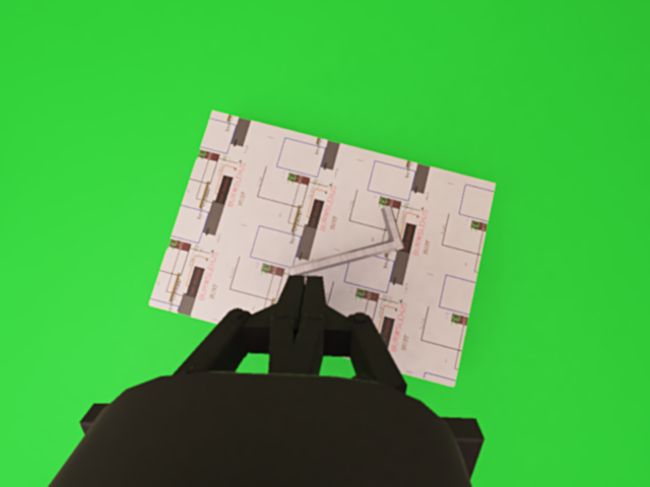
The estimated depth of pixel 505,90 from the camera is 11.0 in.
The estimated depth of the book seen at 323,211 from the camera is 9.2 in.
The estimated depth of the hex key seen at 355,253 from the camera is 8.8 in.
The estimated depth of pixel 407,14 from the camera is 11.3 in.
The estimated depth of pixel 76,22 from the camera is 11.1 in.
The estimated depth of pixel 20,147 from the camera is 10.5 in.
